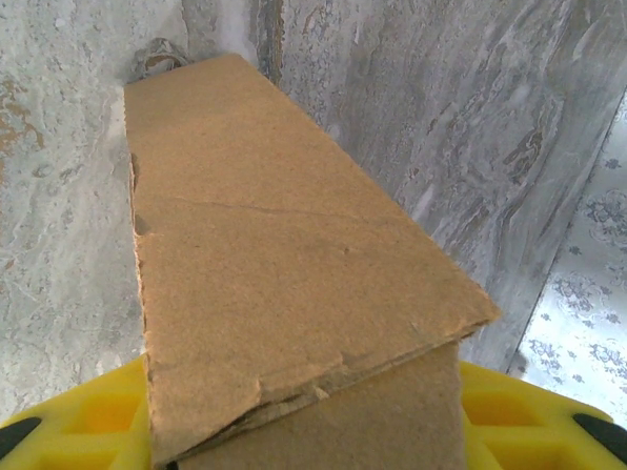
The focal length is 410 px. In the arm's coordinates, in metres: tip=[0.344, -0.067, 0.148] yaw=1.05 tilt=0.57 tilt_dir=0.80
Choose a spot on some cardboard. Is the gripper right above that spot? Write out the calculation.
Cardboard: pixel (291, 285)
Spot straight below the gripper: (145, 157)
Error right in the picture ~ -0.004 m
Error up in the picture ~ 0.031 m (measured in the arm's xy plane; from this camera angle, the point appears below the landing spot)
Picture right, in the arm's axes = (cos(yaw), sin(yaw)) = (cos(1.05), sin(1.05)) = (0.498, 0.867)
Picture up, in the arm's axes = (-sin(yaw), cos(yaw)) = (-0.867, 0.498)
Move = error right * picture right + error up * picture up = -0.004 * (0.498, 0.867) + 0.031 * (-0.867, 0.498) = (-0.029, 0.012) m
New position = tip + move = (0.344, -0.067) + (-0.029, 0.012) = (0.315, -0.055) m
Length of the move = sqrt((-0.029)**2 + 0.012**2) = 0.031 m
Lined up (within 0.02 m)? 0.031 >= 0.02, so no
